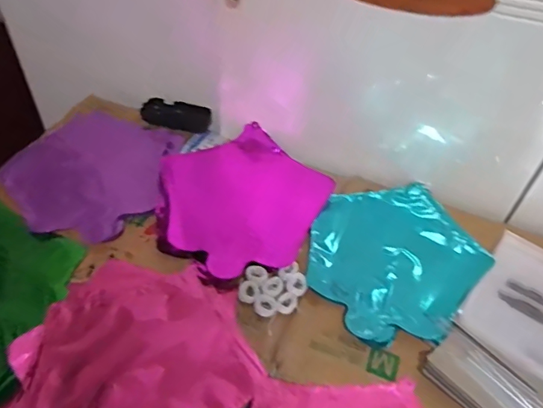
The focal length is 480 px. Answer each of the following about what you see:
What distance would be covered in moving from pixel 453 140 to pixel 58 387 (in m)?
0.579

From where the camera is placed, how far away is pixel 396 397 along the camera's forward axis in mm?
490

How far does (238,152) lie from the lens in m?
0.761

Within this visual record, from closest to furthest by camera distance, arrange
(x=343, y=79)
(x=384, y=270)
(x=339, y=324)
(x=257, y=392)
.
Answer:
(x=257, y=392) → (x=339, y=324) → (x=384, y=270) → (x=343, y=79)

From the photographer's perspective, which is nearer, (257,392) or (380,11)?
(257,392)

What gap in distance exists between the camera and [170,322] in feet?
1.735

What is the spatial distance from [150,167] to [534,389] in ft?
1.857

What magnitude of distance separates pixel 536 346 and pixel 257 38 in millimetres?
508

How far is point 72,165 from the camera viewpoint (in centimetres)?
68.6

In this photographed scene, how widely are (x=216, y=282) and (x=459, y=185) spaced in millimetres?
376

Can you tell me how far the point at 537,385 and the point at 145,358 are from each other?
41.1cm

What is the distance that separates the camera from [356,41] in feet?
2.169

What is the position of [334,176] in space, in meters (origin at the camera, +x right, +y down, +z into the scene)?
(0.099, -0.042, 0.761)

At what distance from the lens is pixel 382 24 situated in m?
0.644

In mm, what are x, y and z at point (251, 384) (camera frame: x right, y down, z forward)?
(-20, 184, 486)

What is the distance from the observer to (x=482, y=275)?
0.595 metres

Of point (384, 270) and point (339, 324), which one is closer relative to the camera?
point (339, 324)

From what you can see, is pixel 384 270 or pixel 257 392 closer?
pixel 257 392

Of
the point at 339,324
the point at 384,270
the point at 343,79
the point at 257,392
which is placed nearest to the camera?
the point at 257,392

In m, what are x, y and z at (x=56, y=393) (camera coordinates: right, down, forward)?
(-0.213, 0.188, 0.470)

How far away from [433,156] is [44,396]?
575 millimetres

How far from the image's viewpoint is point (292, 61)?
0.678m

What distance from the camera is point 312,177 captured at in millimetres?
770
